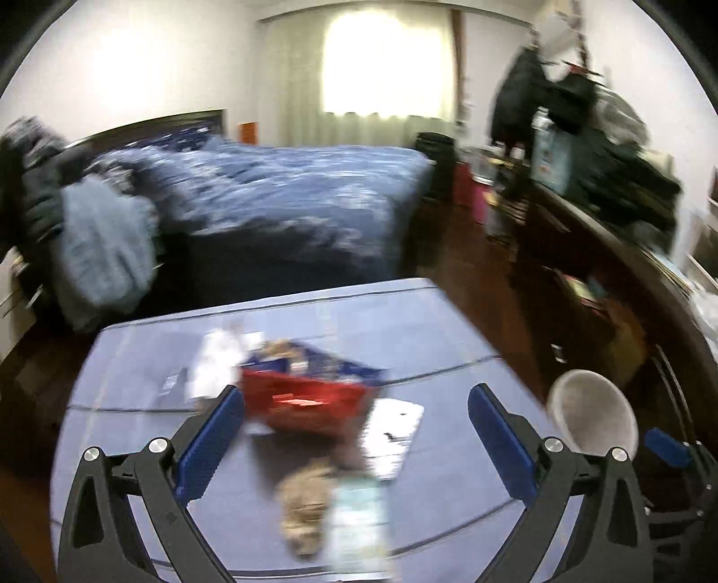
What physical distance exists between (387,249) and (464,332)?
29.6 centimetres

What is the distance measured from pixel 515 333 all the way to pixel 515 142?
1155 mm

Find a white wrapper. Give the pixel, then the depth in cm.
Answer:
[215, 363], 22.3 cm

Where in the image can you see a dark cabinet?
[628, 278]

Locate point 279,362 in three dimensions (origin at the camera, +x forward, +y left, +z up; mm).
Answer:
(255, 72, -52)

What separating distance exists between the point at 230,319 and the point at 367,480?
276mm

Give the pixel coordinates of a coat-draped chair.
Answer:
(54, 201)

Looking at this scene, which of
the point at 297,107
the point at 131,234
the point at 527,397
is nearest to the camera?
the point at 527,397

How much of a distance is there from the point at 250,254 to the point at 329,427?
1.649 ft

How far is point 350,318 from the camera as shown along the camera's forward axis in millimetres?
368

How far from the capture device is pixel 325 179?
2.345 feet

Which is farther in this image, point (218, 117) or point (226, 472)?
point (218, 117)

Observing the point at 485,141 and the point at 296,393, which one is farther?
the point at 485,141

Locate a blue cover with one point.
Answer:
(292, 197)

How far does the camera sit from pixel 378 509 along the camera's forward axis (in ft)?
0.539

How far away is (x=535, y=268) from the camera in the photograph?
3.487 feet

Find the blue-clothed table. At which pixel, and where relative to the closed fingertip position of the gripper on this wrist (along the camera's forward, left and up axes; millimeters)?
[430,340], offset (206, -96, -6)

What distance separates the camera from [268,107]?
8.607 feet

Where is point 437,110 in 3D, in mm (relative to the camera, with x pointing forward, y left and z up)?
(2262, -876, 2091)

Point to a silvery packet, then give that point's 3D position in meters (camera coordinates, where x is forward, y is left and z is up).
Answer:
(391,430), at (0.229, -0.033, -0.110)

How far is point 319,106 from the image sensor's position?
254.0 centimetres

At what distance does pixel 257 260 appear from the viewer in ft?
1.962

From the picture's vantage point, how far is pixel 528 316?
108.8 cm
